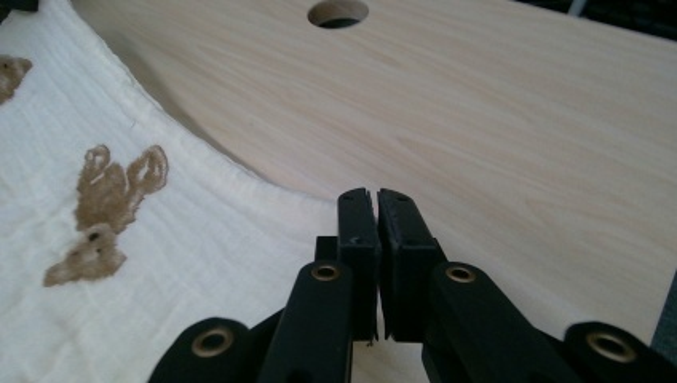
How far apart, point to point, are the cloth @ (160, 264) and the surface at (205, 264)? I need it in meters. Round it.

0.02 metres

How far away from the viewer does the cloth @ (160, 264) sit? I need it in meters. Round it.

0.16 metres

Which one is more distant from the lens: the surface at (198, 82) or the surface at (248, 310)?

the surface at (198, 82)

